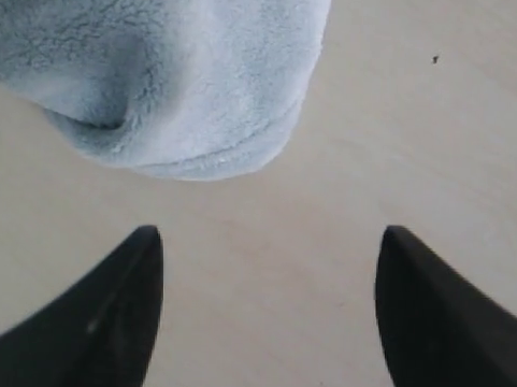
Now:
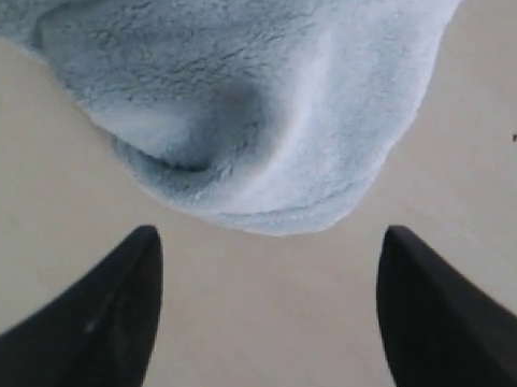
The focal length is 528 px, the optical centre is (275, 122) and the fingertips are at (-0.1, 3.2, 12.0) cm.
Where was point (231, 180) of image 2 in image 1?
[141, 128]
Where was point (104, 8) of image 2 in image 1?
out of view
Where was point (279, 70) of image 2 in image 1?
[156, 15]
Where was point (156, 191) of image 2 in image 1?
[86, 152]
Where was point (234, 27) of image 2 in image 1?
out of view
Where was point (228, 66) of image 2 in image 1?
[108, 17]
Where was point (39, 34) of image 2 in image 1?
out of view
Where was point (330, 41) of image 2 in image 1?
out of view
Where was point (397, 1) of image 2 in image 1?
out of view
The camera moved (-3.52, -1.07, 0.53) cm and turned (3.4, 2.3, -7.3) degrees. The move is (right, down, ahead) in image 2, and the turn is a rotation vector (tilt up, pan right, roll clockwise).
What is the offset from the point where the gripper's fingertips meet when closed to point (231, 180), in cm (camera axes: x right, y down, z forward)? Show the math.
Same point in image 1: (141, 128)
Lens distortion: small
Without the rotation = (141, 128) rotated by (-3.4, -2.3, 7.3) degrees = (116, 141)
Disparity in x = 116 − 231 = -115 px
Pixels from centre = 116 − 275 = -159 px
Depth = (focal length × move right − pixels from centre × move ahead) ÷ disparity = (528 × (-3.52) − (-159) × 0.53) ÷ (-115) = (-1858.56 − (-84.27)) ÷ (-115) = -1774.29 ÷ (-115) = 15.4 cm
Right of the camera = (x − centre x) × depth ÷ focal length = (231 − 275) × 15.4 ÷ 528 = -1.3 cm
Down from the camera = (y − centre y) × depth ÷ focal length = (180 − 122) × 15.4 ÷ 528 = 1.7 cm
From the fingertips = (right, down, depth) − fingertips = (-1.3, 1.7, 15.4) − (-0.1, 3.2, 12.0) = (-1.2, -1.5, 3.4) cm
Between the fingers? no
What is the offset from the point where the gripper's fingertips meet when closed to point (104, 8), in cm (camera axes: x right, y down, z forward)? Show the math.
Same point in image 1: out of view, so can't triangulate
Depth ≈ 14.3 cm
Right of the camera = (x − centre x) × depth ÷ focal length = (104 − 275) × 14.3 ÷ 528 = -4.6 cm
Down from the camera = (y − centre y) × depth ÷ focal length = (8 − 122) × 14.3 ÷ 528 = -3.1 cm
From the fingertips = (right, down, depth) − fingertips = (-4.6, -3.1, 14.3) − (-0.1, 3.2, 12.0) = (-4.5, -6.3, 2.3) cm
Between the fingers? no
